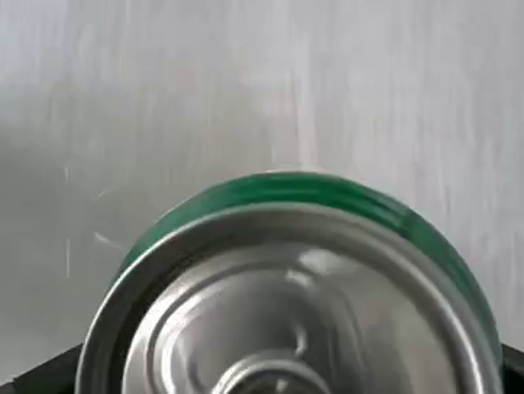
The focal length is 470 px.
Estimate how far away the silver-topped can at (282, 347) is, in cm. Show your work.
Actual span ≈ 6.2 cm
Edges: (84, 347), (498, 347)
Span in the image = 498 - 84 = 414 px
Depth = focal length * actual span / span in the image = 470 * 6.2 / 414 = 7.0 cm
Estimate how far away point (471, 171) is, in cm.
19.4
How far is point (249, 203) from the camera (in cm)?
7.0
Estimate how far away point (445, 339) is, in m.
0.068
